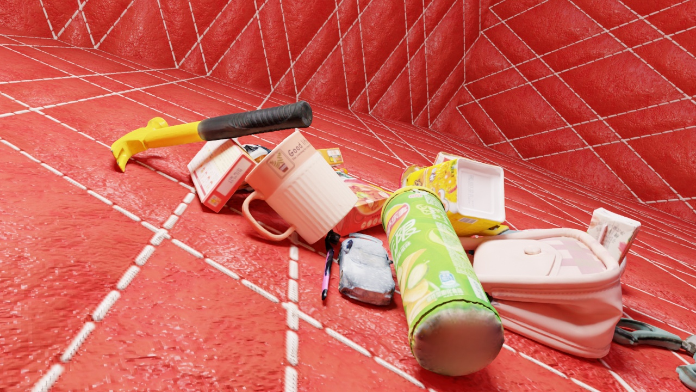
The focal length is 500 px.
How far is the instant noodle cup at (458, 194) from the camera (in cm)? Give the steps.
Edge pixels: (401, 185), (504, 185)
Actual span across the view ≈ 13.9 cm
Span in the image = 504 − 401 = 103 px
Distance from the camera = focal length × actual span ÷ span in the image = 500 × 13.9 ÷ 103 = 67.5 cm
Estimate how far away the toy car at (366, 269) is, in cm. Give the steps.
Edge pixels: (367, 235), (367, 303)
Actual span across the view ≈ 7.0 cm
Span in the image = 303 − 235 = 68 px
Distance from the camera = focal length × actual span ÷ span in the image = 500 × 7.0 ÷ 68 = 51.5 cm
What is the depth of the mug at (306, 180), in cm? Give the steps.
Edge pixels: (260, 161), (326, 234)
Actual span across the view ≈ 11.2 cm
Span in the image = √((326 − 260)² + (234 − 161)²) = 98 px
Distance from the camera = focal length × actual span ÷ span in the image = 500 × 11.2 ÷ 98 = 57.1 cm
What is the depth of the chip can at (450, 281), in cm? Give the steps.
Edge pixels: (419, 186), (461, 375)
Actual span across the view ≈ 17.9 cm
Span in the image = √((461 − 419)² + (375 − 186)²) = 194 px
Distance from the camera = focal length × actual span ÷ span in the image = 500 × 17.9 ÷ 194 = 46.1 cm
